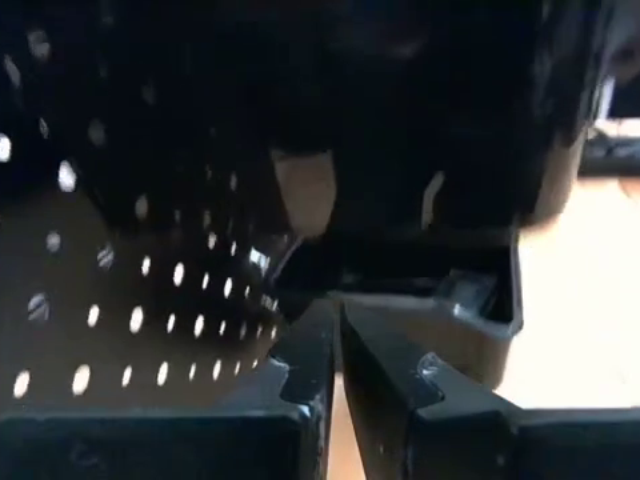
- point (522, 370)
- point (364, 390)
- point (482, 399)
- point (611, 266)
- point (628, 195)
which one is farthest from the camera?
point (628, 195)

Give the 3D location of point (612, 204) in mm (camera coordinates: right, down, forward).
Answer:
(282, -34, 425)

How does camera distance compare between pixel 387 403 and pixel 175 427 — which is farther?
pixel 387 403

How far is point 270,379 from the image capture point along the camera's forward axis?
6.4 cm

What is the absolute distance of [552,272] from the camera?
0.351m

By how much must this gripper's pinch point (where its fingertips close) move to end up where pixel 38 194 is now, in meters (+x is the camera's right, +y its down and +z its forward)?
(-0.083, -0.033, 0.004)

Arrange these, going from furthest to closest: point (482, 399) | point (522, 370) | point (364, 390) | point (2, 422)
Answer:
point (522, 370)
point (364, 390)
point (482, 399)
point (2, 422)

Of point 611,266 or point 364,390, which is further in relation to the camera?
point 611,266

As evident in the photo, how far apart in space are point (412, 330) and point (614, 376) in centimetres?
15.3

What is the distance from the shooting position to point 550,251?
1.237 ft

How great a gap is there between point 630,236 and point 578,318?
0.418 ft

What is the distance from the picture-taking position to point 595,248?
1.211 ft

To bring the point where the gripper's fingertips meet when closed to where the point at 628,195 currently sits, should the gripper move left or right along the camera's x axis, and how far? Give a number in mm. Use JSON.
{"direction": "right", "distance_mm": 298}

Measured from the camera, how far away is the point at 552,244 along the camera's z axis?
385mm

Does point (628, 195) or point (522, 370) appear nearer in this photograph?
point (522, 370)

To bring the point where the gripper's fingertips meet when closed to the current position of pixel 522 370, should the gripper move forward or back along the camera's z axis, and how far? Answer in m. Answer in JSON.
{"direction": "forward", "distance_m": 0.161}

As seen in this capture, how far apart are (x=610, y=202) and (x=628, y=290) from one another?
0.478ft

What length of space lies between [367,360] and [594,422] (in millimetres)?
48

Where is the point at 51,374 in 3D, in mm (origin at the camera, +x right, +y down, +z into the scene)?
(-79, 39, 123)

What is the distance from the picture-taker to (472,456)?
0.045 m

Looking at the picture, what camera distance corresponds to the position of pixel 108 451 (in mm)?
34

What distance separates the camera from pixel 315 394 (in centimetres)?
6.1

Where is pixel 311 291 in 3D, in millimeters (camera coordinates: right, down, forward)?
(-5, 26, 221)

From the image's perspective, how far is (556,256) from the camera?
0.368 m

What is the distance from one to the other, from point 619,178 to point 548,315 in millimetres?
251

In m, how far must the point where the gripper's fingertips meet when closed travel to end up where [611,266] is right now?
0.326
